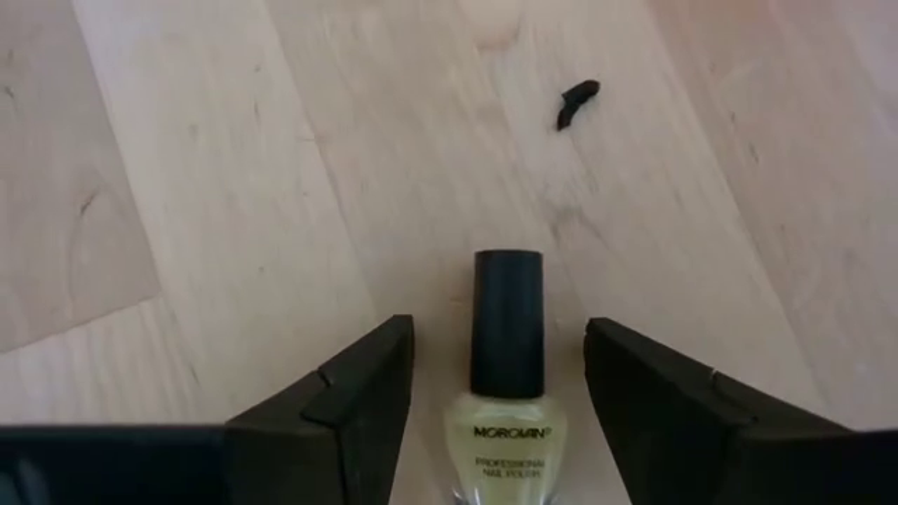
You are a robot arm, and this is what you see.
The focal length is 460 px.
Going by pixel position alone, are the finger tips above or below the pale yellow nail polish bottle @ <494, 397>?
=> above
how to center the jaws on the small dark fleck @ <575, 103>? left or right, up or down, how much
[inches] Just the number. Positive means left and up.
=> (-0.7, 2.0)
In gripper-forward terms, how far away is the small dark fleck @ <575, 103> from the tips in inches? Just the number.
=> 0.4
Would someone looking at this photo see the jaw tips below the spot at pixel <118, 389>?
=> no
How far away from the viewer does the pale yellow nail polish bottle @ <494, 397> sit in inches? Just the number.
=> 3.5
